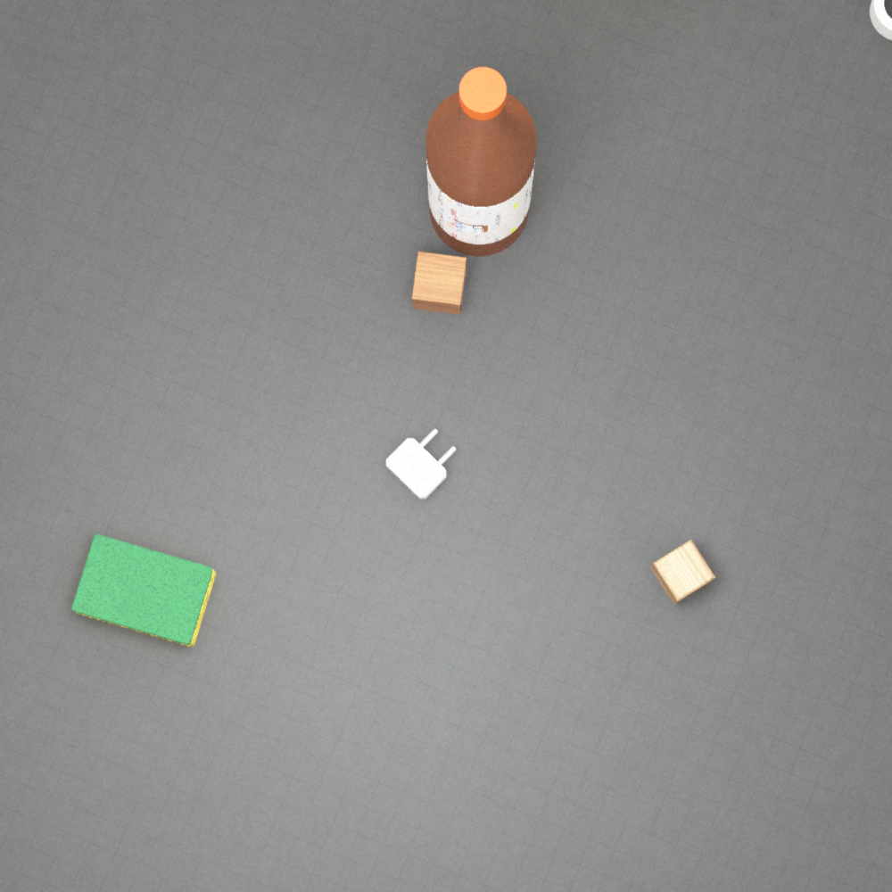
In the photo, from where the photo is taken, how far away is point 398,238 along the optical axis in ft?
5.881

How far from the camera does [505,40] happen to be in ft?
5.956

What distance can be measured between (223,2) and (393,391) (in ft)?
1.091

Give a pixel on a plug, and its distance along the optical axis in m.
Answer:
(418, 466), 1.747 m

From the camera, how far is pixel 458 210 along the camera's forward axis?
1.663m

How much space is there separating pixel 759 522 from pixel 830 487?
6.0cm

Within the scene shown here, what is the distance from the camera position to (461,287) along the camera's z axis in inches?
68.88

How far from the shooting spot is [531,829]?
1.726m

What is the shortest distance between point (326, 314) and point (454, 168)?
9.17 inches

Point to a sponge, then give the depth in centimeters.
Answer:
[144, 590], 172.5 centimeters

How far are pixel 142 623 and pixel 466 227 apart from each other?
0.372 m

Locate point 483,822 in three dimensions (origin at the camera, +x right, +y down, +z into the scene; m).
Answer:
(0.027, 0.276, 1.727)

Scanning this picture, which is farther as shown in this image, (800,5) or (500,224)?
(800,5)

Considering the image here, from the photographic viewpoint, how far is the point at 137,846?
5.662 ft

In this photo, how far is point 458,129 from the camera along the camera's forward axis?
1.562 m

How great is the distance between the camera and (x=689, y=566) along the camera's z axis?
1721 mm

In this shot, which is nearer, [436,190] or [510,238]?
[436,190]

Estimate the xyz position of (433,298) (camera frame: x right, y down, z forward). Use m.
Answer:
(-0.010, -0.109, 1.748)
